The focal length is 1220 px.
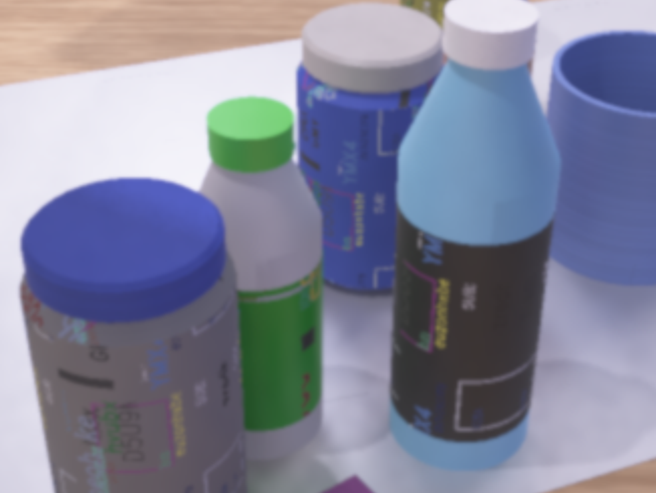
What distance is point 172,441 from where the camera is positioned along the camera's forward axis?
1.284ft

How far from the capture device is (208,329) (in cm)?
37.8

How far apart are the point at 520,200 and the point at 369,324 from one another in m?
0.16

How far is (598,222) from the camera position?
55.1 cm

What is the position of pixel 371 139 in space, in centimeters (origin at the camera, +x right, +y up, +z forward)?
(1.8, 4.4, 51.0)

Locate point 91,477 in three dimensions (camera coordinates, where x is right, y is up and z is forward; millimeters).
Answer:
(-76, -75, 400)

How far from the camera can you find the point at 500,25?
1.249 feet

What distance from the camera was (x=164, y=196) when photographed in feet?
1.30

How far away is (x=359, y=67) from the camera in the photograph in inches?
19.45

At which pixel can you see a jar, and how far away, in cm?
(137, 369), 37.1 cm

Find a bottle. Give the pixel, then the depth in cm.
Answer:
[473,244], 40.8 cm

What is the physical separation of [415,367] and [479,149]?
95 mm

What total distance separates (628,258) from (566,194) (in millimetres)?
41

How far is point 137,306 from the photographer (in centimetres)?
36.1

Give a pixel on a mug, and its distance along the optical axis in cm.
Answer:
(650, 163), 52.7 cm

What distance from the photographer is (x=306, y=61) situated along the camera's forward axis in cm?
51.2
